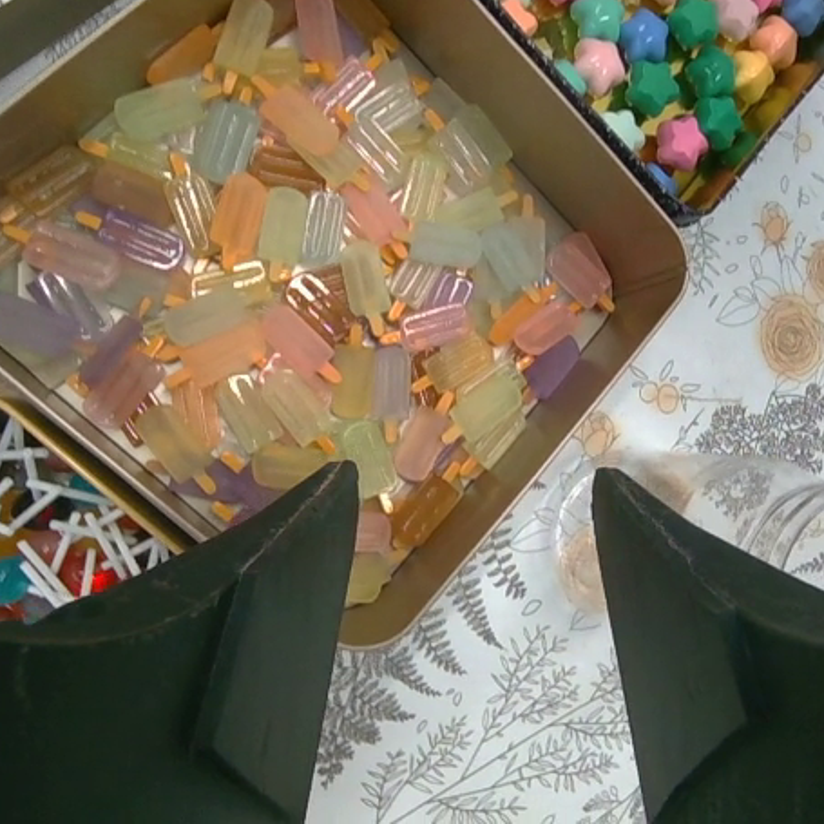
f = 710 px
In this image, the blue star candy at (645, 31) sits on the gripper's right.
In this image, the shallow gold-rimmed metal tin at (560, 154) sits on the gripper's right.
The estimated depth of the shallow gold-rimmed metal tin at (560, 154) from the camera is 266 mm.
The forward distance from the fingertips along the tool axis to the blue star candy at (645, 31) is 228 mm.
